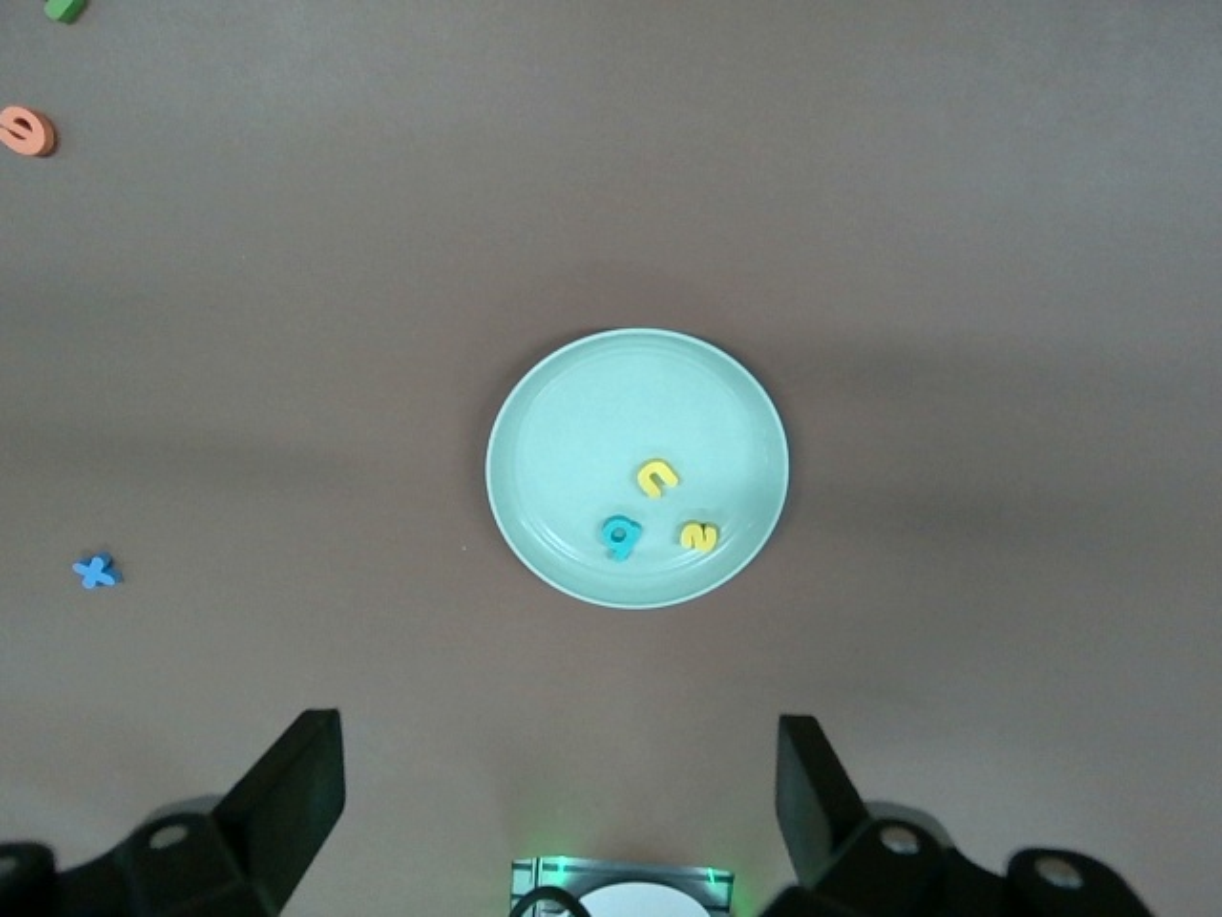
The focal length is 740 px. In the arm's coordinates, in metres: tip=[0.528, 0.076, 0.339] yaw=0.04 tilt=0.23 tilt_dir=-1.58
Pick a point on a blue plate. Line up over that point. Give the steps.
Blue plate: pixel (617, 402)
Spot straight below the gripper: (599, 377)
Error right in the picture ≈ 0.011 m
Error up in the picture ≈ -0.017 m
Picture right, in the arm's axes = (cos(yaw), sin(yaw)) = (cos(0.04), sin(0.04)) = (0.999, 0.040)
Picture up, in the arm's axes = (-sin(yaw), cos(yaw)) = (-0.040, 0.999)
Move = error right * picture right + error up * picture up = 0.011 * (0.999, 0.040) + (-0.017) * (-0.040, 0.999) = (0.012, -0.017) m
New position = tip + move = (0.528, 0.076) + (0.012, -0.017) = (0.540, 0.059) m
Distance to move = sqrt(0.012^2 + (-0.017)^2) = 0.021 m
Already lined up (within 0.02 m)? 0.021 >= 0.02, so no
